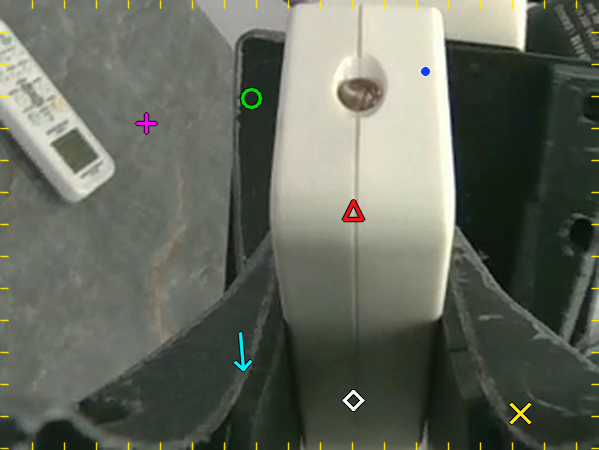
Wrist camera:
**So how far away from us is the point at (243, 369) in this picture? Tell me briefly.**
Close to 87 mm.

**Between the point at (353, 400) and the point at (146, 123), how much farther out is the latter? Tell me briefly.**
Close to 544 mm.

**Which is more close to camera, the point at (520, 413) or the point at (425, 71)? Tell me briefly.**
The point at (520, 413) is closest.

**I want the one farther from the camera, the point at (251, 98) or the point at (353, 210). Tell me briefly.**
It's the point at (251, 98).

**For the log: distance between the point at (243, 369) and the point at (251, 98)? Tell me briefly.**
My estimate is 139 mm.

